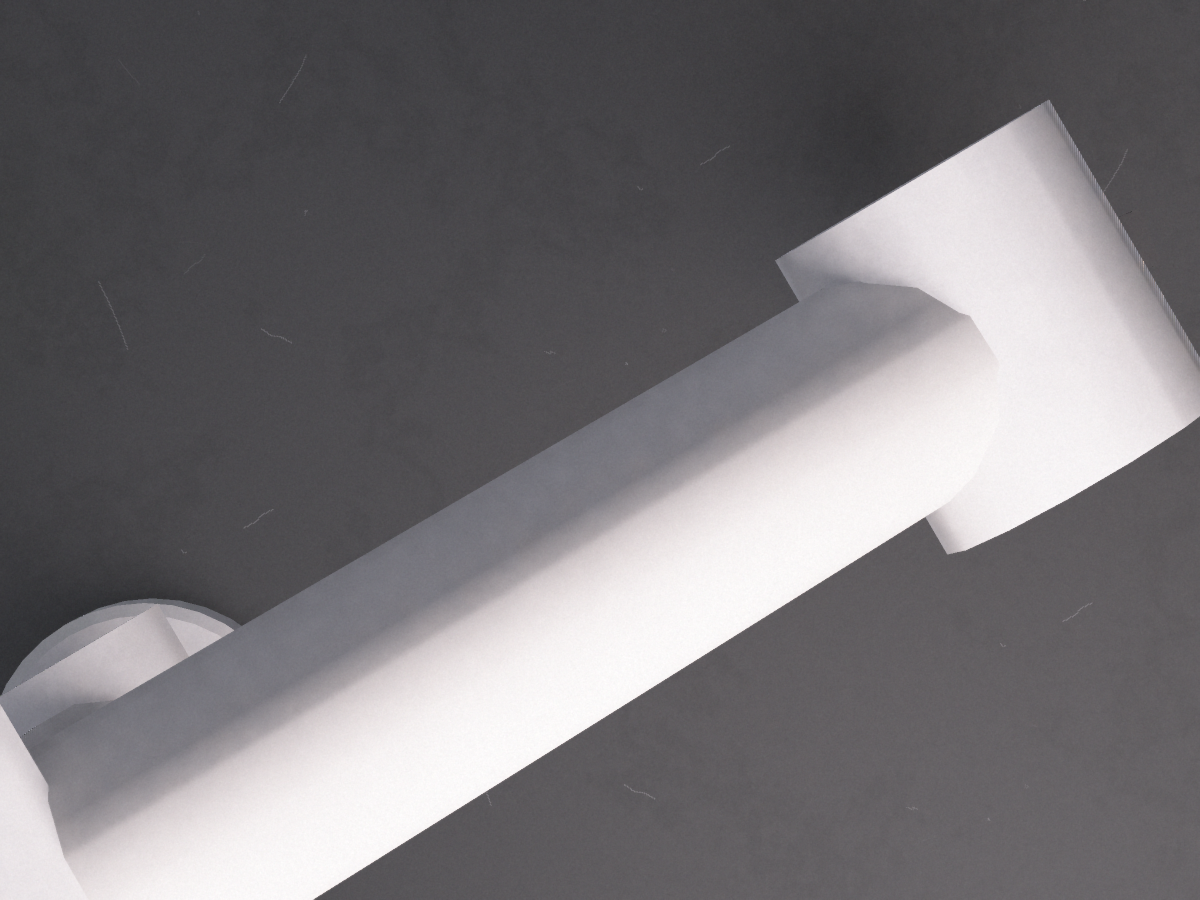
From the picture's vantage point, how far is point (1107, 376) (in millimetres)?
1154

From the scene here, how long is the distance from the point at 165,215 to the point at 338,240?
0.199 ft

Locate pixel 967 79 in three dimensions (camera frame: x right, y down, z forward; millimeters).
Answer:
(128, -129, 1566)

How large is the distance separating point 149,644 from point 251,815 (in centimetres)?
39.9

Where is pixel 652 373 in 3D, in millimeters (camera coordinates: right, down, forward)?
(18, -27, 1569)

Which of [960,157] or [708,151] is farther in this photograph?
[708,151]

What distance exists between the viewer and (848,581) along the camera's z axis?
1.571 meters

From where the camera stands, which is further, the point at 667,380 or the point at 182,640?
the point at 182,640

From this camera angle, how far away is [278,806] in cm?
103.6

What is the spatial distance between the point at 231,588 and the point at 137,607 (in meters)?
0.044

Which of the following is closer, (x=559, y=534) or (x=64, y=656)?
(x=559, y=534)

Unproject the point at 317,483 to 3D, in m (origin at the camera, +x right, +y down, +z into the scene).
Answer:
(-0.098, 0.012, 1.570)

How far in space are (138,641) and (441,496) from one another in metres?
0.178

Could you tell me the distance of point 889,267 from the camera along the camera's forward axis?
3.790ft

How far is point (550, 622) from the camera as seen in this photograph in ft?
3.536

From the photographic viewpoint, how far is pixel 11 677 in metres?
1.540

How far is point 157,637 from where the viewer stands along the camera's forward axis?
143.1cm

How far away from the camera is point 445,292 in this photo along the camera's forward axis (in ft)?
5.145

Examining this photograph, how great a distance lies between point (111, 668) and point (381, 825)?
0.369 m

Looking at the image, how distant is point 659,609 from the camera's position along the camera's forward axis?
109.6 cm
